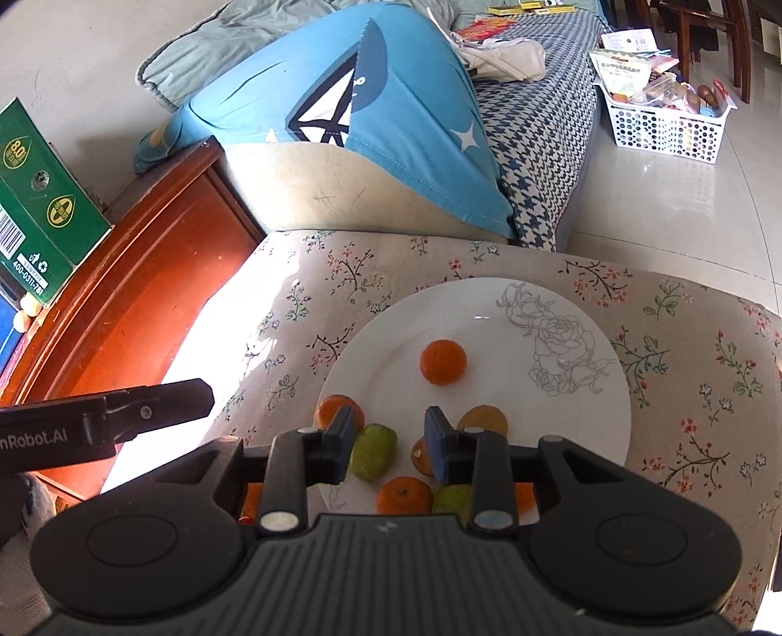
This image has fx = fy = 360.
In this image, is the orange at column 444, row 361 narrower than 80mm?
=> Yes
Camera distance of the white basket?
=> 680mm
